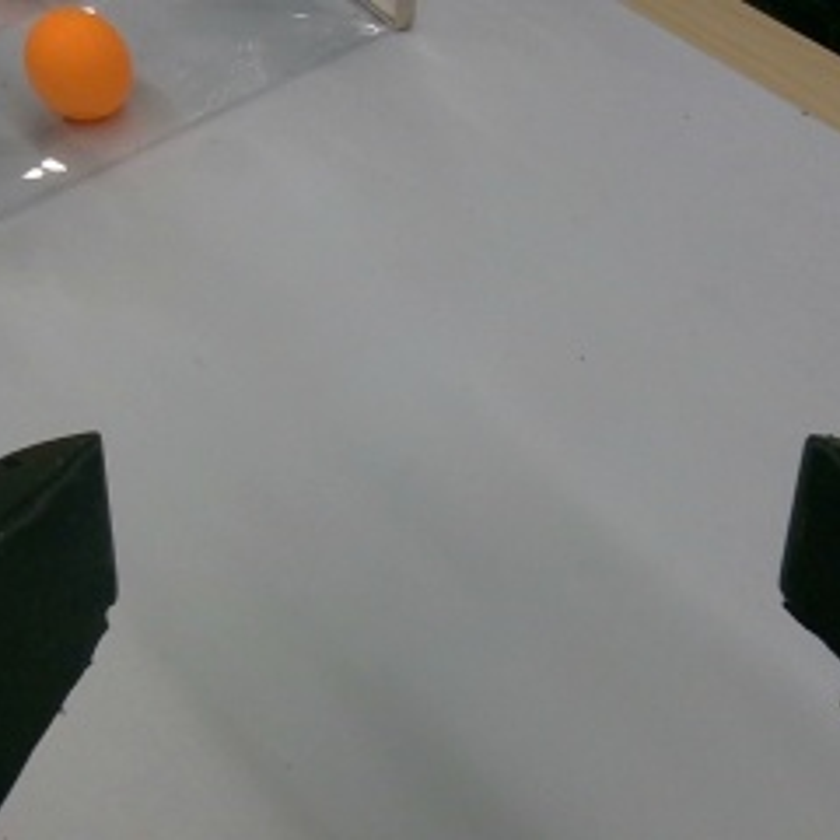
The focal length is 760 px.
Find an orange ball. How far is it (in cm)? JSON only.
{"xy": [78, 61], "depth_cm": 28.5}
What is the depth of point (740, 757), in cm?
20.7
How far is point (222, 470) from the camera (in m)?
0.238
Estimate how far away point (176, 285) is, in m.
0.274
